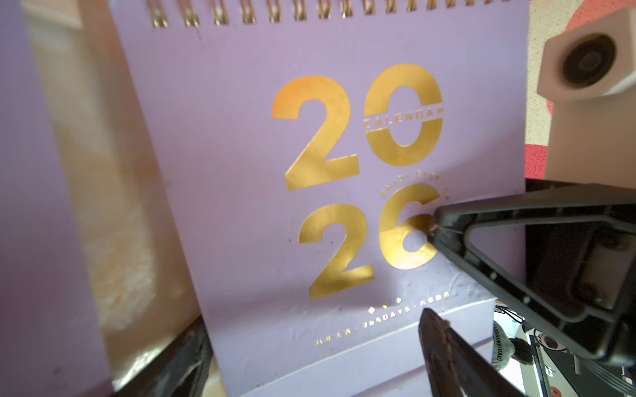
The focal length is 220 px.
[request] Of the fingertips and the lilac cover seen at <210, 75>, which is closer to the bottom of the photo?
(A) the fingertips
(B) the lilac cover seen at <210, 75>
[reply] A
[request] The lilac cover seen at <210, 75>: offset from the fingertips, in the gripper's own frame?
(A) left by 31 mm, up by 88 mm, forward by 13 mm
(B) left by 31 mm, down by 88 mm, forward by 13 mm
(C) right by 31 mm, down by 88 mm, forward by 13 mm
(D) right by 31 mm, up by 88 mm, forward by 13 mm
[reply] A
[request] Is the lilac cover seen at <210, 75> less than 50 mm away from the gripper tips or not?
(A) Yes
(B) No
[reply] B
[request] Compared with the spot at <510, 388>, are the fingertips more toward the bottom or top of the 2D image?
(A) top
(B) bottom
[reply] A
